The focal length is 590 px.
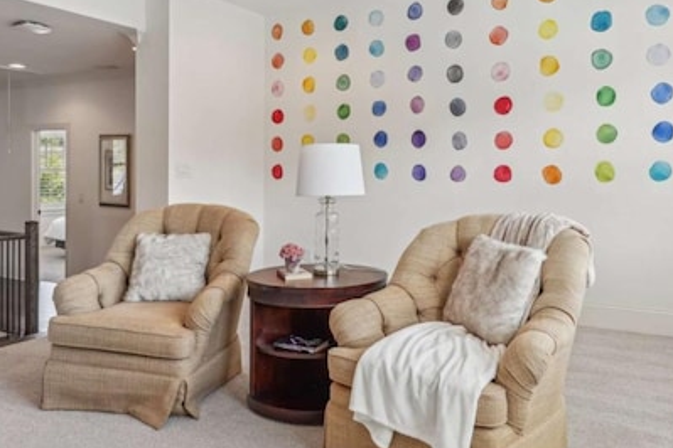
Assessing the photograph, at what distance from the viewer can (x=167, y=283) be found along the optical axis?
3275mm

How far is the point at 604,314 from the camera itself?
13.8 ft

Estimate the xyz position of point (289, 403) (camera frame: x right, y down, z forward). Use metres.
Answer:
(-0.21, 0.83, 2.85)

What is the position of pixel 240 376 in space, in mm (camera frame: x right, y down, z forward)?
(-518, 825, 3368)

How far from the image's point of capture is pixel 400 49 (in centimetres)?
488

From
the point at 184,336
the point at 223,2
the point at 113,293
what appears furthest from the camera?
the point at 223,2

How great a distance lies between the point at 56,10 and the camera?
14.2 feet

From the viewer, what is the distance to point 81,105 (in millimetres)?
7779

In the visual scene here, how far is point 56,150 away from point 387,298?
26.1ft

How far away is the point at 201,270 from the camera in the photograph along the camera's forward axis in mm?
3345

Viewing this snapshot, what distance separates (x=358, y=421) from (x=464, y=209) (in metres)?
2.78

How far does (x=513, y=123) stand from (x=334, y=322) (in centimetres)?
267

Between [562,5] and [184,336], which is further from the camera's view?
[562,5]

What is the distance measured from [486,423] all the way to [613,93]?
297cm

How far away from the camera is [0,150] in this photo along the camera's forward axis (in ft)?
28.4

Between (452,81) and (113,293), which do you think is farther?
(452,81)

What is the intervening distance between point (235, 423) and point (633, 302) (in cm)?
286

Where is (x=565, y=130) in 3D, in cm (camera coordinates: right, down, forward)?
(167, -68, 419)

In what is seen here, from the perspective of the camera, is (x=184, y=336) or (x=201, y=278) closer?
(x=184, y=336)

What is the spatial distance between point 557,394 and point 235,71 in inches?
160

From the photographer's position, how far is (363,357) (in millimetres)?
2185

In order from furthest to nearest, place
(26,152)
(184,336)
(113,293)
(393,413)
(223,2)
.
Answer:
(26,152) > (223,2) > (113,293) > (184,336) > (393,413)

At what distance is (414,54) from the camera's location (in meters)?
4.82
